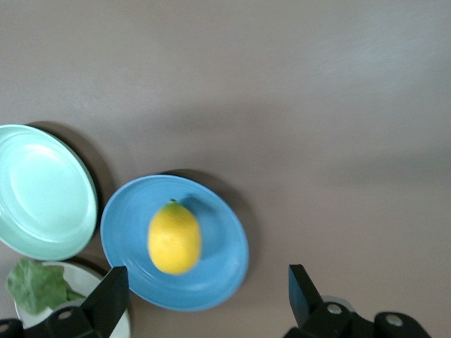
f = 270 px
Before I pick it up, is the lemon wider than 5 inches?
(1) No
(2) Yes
1

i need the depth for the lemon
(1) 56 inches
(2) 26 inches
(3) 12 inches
3

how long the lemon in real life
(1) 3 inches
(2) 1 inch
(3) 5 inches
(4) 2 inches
1

